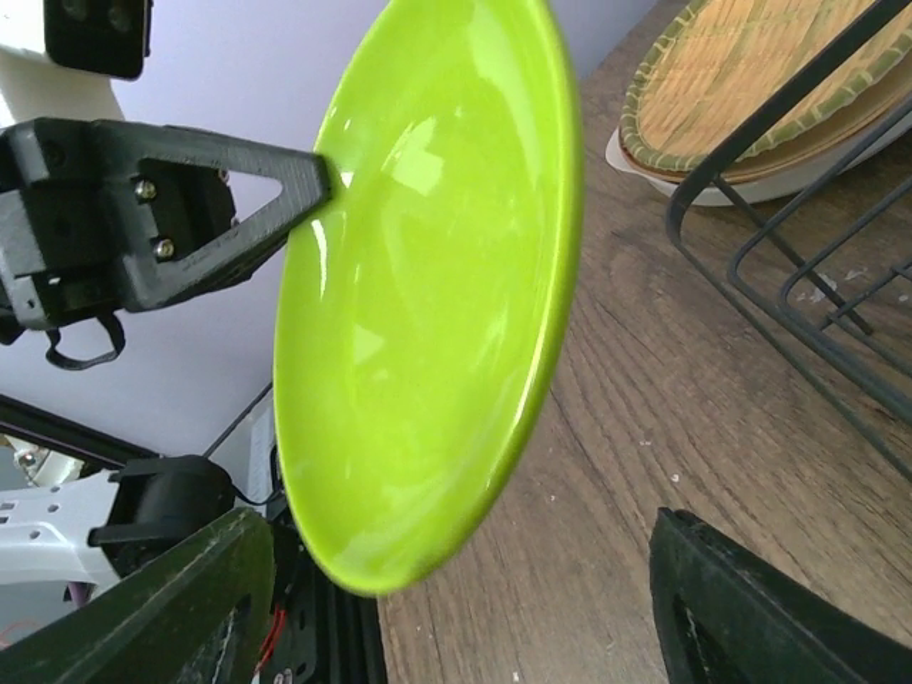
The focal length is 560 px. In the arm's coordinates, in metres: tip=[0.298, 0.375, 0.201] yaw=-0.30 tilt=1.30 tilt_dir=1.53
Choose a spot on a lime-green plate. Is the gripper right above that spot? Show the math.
Lime-green plate: pixel (429, 281)
Spot straight below the gripper: (462, 542)
Offset right in the picture: about -0.009 m
Offset up in the picture: about 0.075 m
Picture right, in the arm's axes = (cos(yaw), sin(yaw)) = (cos(-0.30), sin(-0.30)) = (0.955, -0.296)
Picture up, in the arm's axes = (-sin(yaw), cos(yaw)) = (0.296, 0.955)
Move = offset right * picture right + offset up * picture up = -0.009 * (0.955, -0.296) + 0.075 * (0.296, 0.955) = (0.014, 0.074) m
Target = tip + move = (0.298, 0.375) + (0.014, 0.074) = (0.312, 0.449) m
Distance to move = sqrt(0.014^2 + 0.074^2) = 0.075 m
Lined up (within 0.02 m)? 0.075 >= 0.02, so no
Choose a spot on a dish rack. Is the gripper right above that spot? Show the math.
Dish rack: pixel (837, 298)
Spot straight below the gripper: (462, 542)
Offset right in the picture: about 0.075 m
Offset up in the picture: about 0.133 m
Picture right, in the arm's axes = (cos(yaw), sin(yaw)) = (cos(-0.30), sin(-0.30)) = (0.955, -0.296)
Picture up, in the arm's axes = (-sin(yaw), cos(yaw)) = (0.296, 0.955)
Move = offset right * picture right + offset up * picture up = 0.075 * (0.955, -0.296) + 0.133 * (0.296, 0.955) = (0.111, 0.105) m
Target = tip + move = (0.298, 0.375) + (0.111, 0.105) = (0.409, 0.480) m
Distance to move = sqrt(0.111^2 + 0.105^2) = 0.153 m
Lined up (within 0.02 m)? 0.153 >= 0.02, so no
